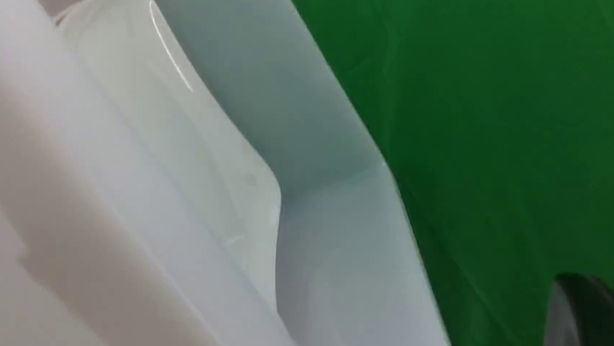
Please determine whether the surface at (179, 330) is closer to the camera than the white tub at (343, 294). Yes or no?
Yes
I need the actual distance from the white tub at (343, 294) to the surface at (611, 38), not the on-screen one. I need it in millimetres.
Around 357 mm.
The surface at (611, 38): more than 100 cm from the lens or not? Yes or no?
No
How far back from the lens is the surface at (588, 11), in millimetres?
It's about 593 mm away.
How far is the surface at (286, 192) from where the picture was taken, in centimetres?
The surface at (286, 192) sits about 65 cm away.
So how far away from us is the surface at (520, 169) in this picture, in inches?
I'd estimate 27 in.
